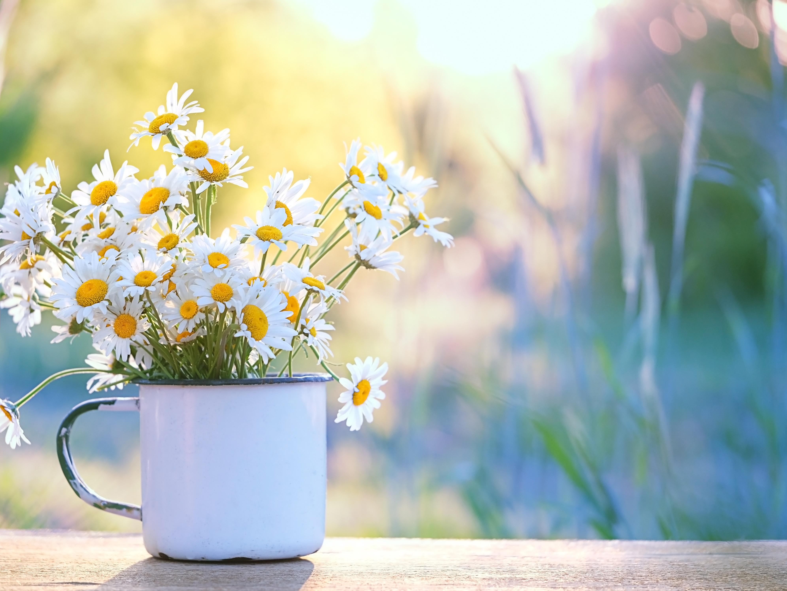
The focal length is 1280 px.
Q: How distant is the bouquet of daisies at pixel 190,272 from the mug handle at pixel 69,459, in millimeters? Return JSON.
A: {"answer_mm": 122}
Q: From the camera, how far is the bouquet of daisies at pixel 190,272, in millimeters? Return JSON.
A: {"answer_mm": 554}
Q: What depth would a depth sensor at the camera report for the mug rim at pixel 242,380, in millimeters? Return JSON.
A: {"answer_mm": 564}
